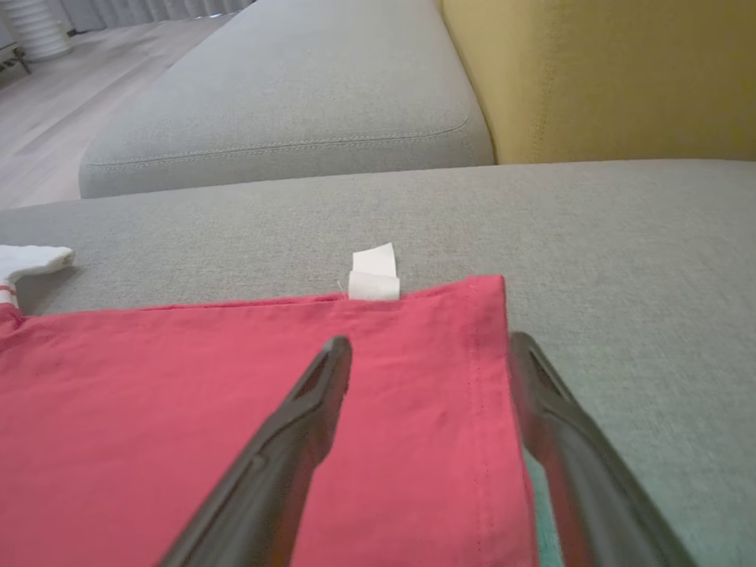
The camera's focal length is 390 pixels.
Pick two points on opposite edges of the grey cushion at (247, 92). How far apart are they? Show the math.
Real span ≈ 50.3 cm
Edges: (129, 102), (466, 74)
Apparent span = sqrt((466 - 129)^2 + (102 - 74)^2) = 338 px
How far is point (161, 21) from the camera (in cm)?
288.3
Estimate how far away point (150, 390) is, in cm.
17.7
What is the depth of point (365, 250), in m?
0.241
